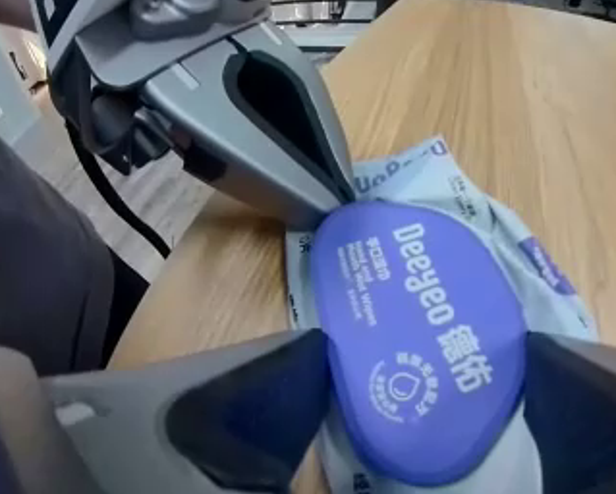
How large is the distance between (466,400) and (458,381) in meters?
0.015

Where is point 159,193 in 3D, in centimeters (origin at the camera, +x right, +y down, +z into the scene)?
(-85.1, -26.6, 169.8)

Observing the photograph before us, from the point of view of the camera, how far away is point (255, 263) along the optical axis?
0.543ft

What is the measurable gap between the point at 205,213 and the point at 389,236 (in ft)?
0.429

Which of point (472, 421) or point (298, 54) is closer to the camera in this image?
point (472, 421)

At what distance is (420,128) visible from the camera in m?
0.187

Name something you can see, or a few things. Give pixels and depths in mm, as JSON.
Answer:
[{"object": "lid", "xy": [414, 338], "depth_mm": 90}]

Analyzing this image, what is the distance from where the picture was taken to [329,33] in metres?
2.145

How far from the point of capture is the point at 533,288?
0.271ft

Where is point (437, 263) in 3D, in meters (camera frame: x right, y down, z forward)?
(0.046, 0.007, 0.100)

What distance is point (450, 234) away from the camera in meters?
0.104

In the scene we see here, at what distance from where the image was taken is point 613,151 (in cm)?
12.1

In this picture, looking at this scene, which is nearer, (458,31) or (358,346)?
(358,346)

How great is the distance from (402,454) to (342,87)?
268 millimetres

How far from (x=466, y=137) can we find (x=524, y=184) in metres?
0.057

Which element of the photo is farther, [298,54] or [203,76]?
[298,54]

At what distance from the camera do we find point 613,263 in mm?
94

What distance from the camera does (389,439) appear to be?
0.266 feet
